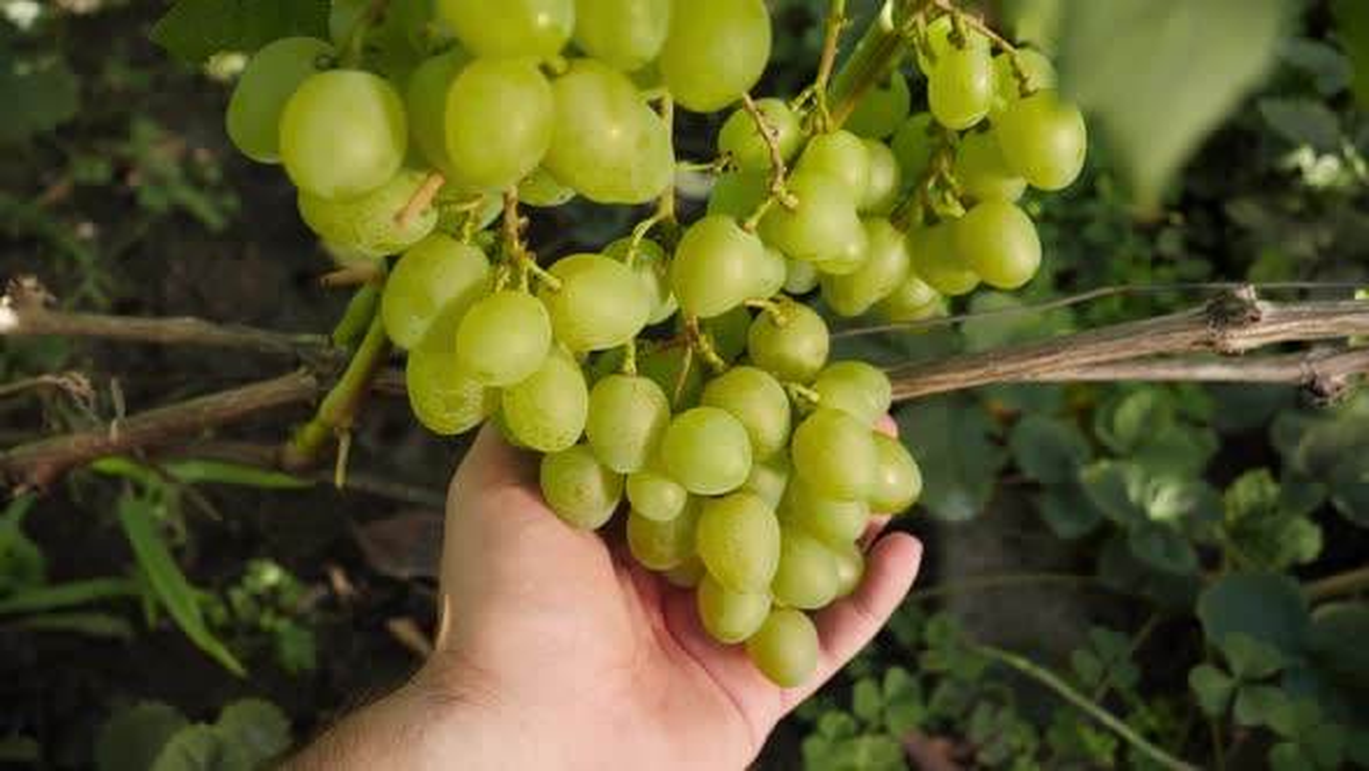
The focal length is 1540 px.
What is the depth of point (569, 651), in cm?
41.5
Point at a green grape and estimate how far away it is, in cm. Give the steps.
Location: (609, 138)
Edge pixels: (569, 68), (643, 203)
Size in pixels = √((643 - 569)² + (203 - 68)²) = 154 px
Real size ≈ 2.8 cm
Depth = focal length × real size / size in pixels = 1540 × 2.8 / 154 = 28.0 cm
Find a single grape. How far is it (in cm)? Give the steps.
Location: (370, 217)
Edge pixels: (305, 221), (435, 212)
Size in pixels = √((435 - 305)² + (221 - 212)²) = 130 px
Real size ≈ 2.4 cm
Depth = focal length × real size / size in pixels = 1540 × 2.4 / 130 = 28.4 cm
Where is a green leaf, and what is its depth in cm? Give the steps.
Location: (170, 579)
Edge pixels: (121, 498), (237, 674)
Size in pixels = √((237 - 121)² + (674 - 498)²) = 211 px
Real size ≈ 7.2 cm
Depth = focal length × real size / size in pixels = 1540 × 7.2 / 211 = 52.5 cm
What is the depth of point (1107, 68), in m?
0.174
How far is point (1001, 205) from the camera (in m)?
0.348
